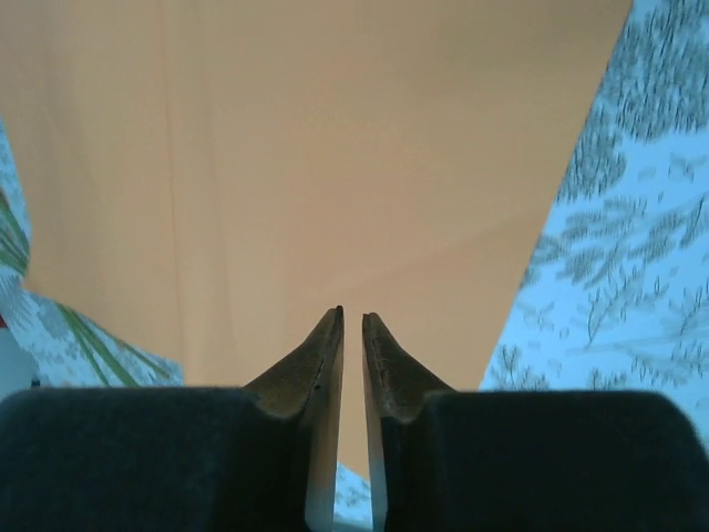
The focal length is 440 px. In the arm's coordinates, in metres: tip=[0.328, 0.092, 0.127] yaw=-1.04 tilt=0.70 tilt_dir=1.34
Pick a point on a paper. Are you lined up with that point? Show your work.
Paper: at (239, 169)
Going straight down, the gripper lands at: (464, 228)
Gap right in the picture ≈ -0.163 m
Gap up in the picture ≈ 0.017 m
Picture right, in the arm's axes = (cos(yaw), sin(yaw)) = (cos(-1.04), sin(-1.04)) = (0.506, -0.862)
Picture up, in the arm's axes = (-sin(yaw), cos(yaw)) = (0.862, 0.506)
Move = gap right · picture right + gap up · picture up = -0.163 · (0.506, -0.862) + 0.017 · (0.862, 0.506) = (-0.068, 0.149) m
Goal = tip + move = (0.328, 0.092) + (-0.068, 0.149) = (0.260, 0.241) m
Length of the move = √((-0.068)² + 0.149²) = 0.164 m
Lined up (within 0.02 m)? 0.164 ≥ 0.02, so no
